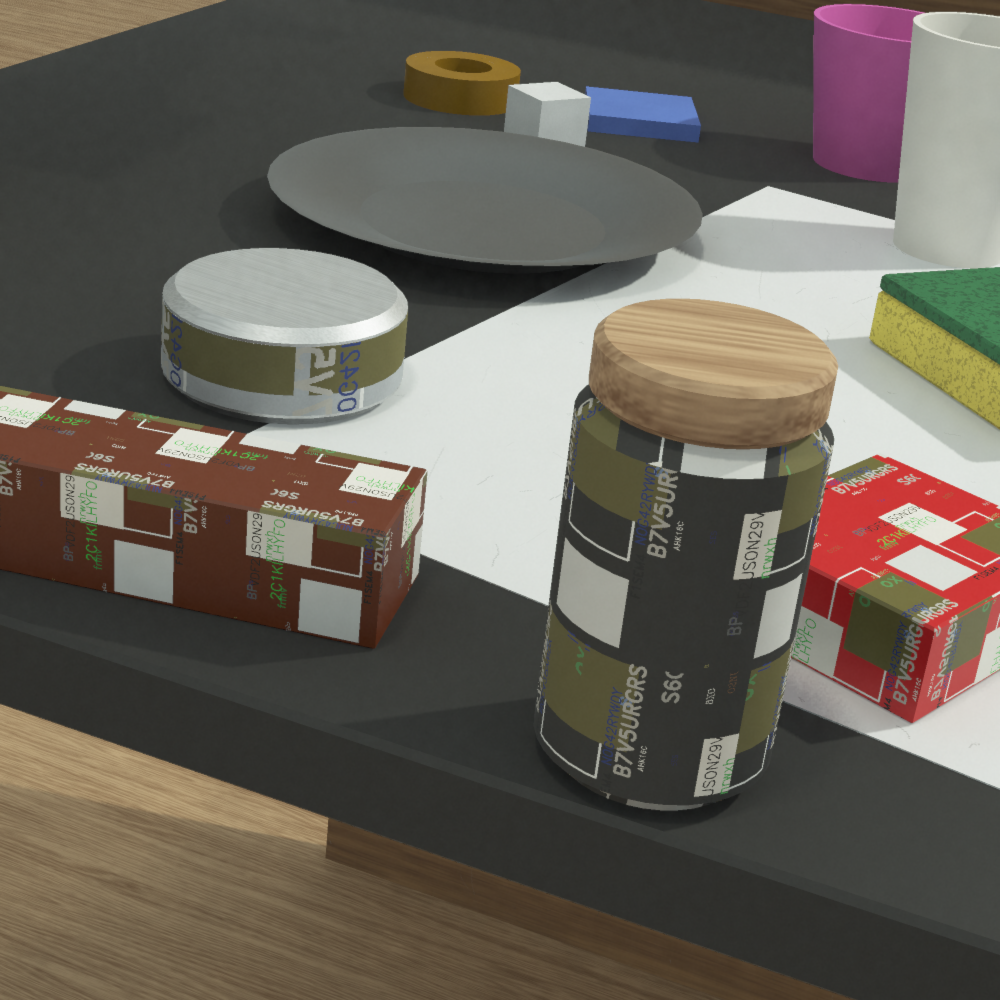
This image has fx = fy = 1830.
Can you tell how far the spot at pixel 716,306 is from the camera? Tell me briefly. Roughly 435 millimeters from the viewpoint.
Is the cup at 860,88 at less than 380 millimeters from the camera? No
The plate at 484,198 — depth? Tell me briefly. Looks like 849 millimeters.
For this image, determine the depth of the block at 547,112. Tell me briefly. 919 millimeters.
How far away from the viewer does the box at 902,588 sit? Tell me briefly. Close to 494 millimeters.
